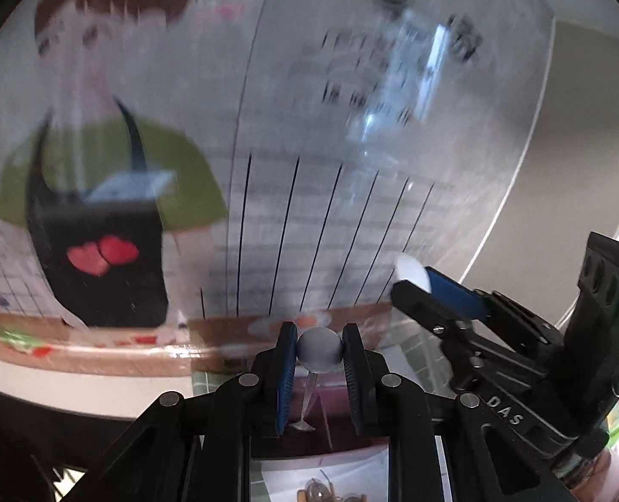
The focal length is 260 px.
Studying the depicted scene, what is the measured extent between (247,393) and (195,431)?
0.020 meters

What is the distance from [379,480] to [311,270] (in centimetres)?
30.5

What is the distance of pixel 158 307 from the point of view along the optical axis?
0.256 metres

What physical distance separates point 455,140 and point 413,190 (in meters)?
0.079

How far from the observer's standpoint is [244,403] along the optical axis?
64 mm

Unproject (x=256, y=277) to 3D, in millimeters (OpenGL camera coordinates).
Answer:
(-56, -28, -276)

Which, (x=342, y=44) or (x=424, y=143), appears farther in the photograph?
(x=424, y=143)

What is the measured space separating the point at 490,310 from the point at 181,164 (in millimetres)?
252

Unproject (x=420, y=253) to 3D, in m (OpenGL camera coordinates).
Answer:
(0.154, -0.003, -0.341)

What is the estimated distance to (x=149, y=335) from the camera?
27.4 cm

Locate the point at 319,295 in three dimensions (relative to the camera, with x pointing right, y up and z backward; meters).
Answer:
(0.013, -0.056, -0.325)

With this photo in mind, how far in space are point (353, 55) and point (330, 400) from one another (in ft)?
1.117

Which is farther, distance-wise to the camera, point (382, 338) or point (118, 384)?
point (382, 338)

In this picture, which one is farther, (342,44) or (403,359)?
(403,359)

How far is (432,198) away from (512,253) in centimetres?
19.2

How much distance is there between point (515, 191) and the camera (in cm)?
31.5

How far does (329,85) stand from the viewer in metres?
0.180

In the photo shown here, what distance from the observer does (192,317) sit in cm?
28.0

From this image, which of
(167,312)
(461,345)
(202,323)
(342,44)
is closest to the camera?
(461,345)

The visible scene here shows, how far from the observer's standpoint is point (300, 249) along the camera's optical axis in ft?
0.891

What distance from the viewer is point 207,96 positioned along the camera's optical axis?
0.158 m

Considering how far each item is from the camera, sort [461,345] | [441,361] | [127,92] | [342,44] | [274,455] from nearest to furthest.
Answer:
[461,345]
[127,92]
[342,44]
[274,455]
[441,361]

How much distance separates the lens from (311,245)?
0.273m
